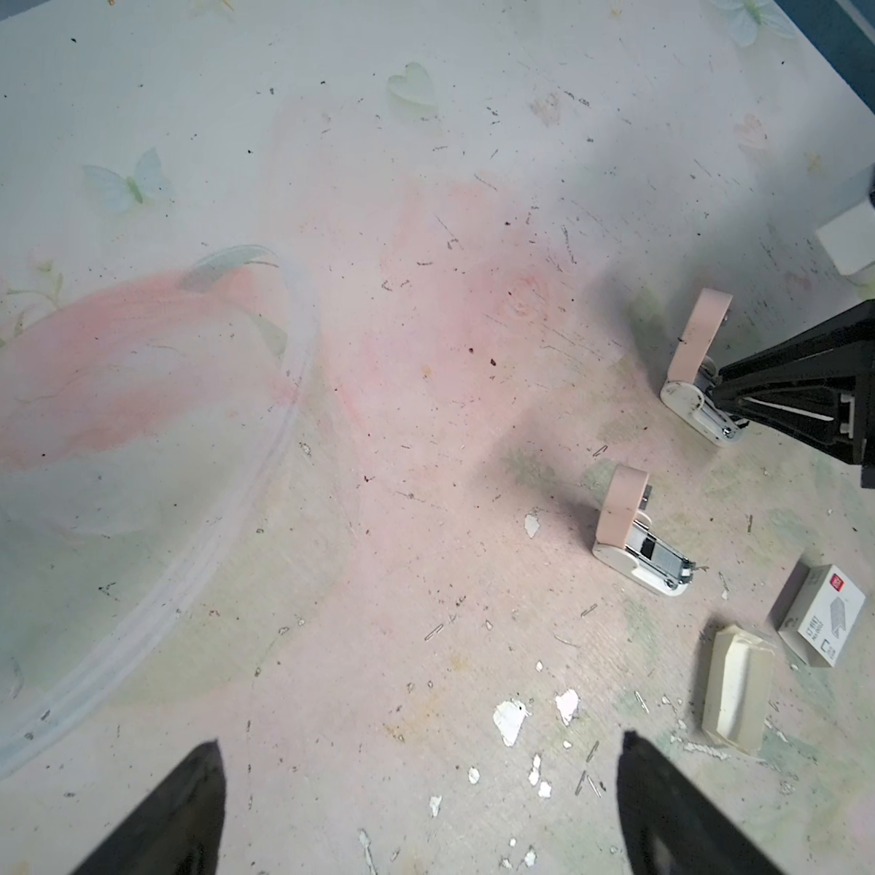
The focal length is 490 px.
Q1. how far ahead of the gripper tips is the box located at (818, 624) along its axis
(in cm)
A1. 17.3cm.

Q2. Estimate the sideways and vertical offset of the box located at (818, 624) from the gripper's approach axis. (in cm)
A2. 25.5cm to the right; 13.0cm down.

